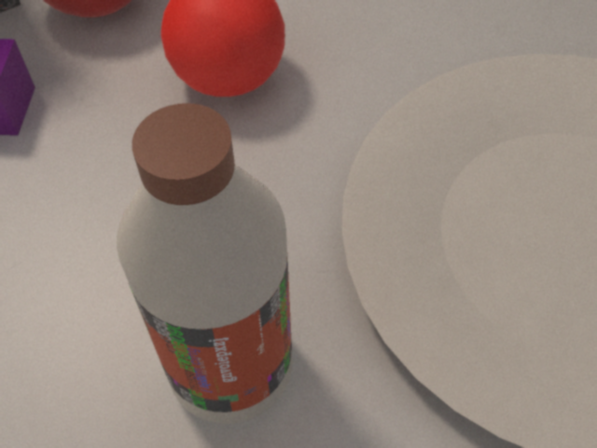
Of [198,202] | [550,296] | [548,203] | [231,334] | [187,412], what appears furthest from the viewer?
[548,203]

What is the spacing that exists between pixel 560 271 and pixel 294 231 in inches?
5.50

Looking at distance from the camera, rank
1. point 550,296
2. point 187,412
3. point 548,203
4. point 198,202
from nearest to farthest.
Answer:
point 198,202 → point 187,412 → point 550,296 → point 548,203

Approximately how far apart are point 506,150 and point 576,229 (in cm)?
6.1

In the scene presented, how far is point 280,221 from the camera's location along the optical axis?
0.869 feet

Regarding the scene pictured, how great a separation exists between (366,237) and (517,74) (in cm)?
15.1

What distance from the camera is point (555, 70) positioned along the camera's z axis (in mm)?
451

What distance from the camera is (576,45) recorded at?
0.483m

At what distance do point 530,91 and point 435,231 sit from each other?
0.115 m

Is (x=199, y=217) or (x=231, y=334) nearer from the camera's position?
(x=199, y=217)

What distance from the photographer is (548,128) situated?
17.21 inches

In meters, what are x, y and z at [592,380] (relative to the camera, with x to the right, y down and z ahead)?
(0.137, 0.073, 0.348)

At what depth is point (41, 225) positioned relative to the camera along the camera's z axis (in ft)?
1.343

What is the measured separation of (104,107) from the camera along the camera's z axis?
45.7 cm

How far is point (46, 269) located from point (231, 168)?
0.661 feet

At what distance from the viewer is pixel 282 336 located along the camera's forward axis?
30.8cm

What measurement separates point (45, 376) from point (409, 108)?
0.245 metres

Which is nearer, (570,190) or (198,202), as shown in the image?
(198,202)

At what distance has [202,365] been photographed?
11.45 inches

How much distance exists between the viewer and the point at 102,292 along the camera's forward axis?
385 millimetres

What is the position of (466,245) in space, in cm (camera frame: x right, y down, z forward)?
(8.9, 1.2, 39.4)

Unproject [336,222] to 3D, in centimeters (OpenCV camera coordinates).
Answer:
(2.1, -0.1, 40.8)
